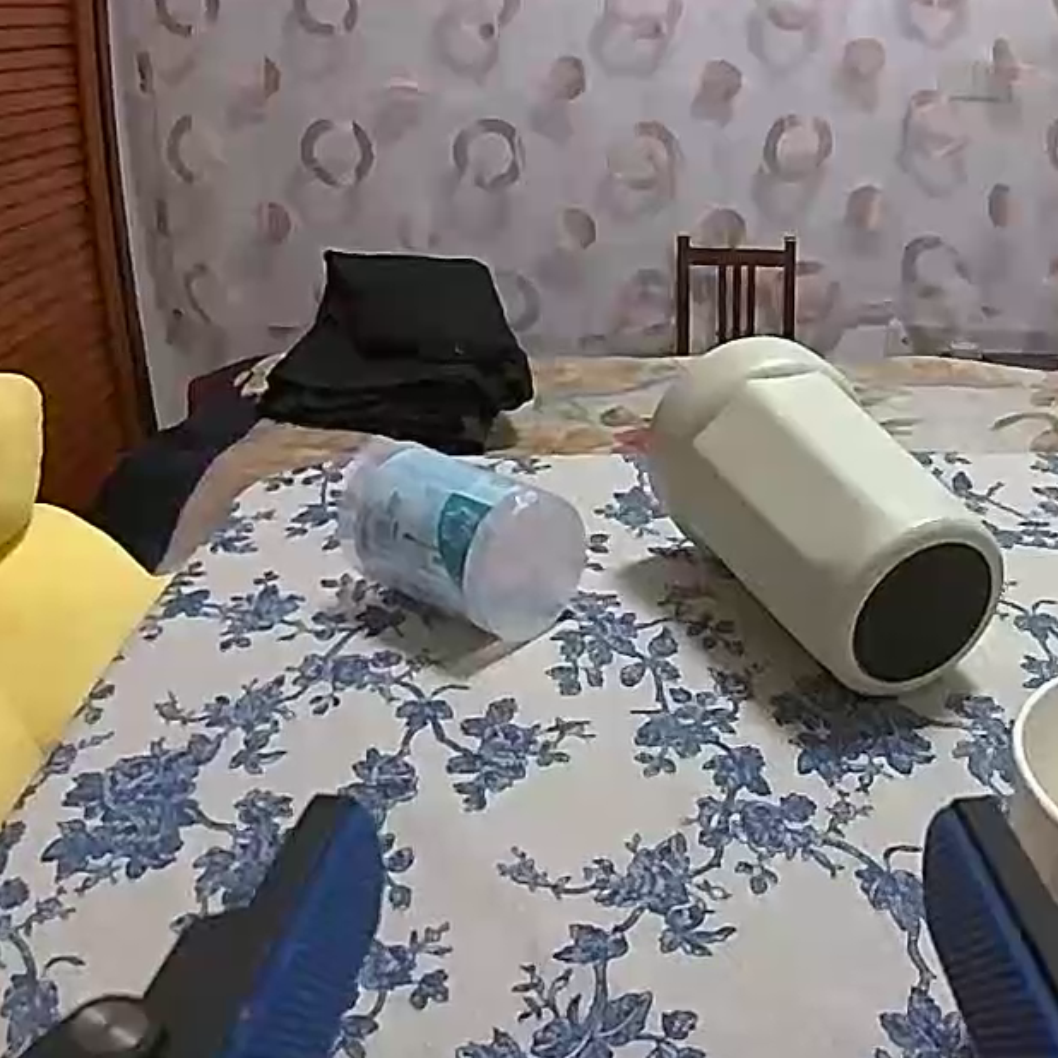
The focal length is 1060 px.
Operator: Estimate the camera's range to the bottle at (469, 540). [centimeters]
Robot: approx. 35.3 cm
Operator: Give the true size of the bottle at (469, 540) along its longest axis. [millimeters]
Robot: approx. 97 mm
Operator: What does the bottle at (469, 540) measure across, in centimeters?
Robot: approx. 5.2 cm
